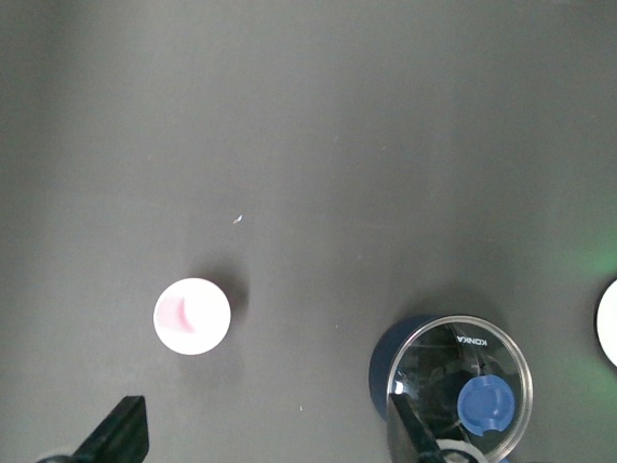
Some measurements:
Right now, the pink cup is 31.3 centimetres from the gripper tips.
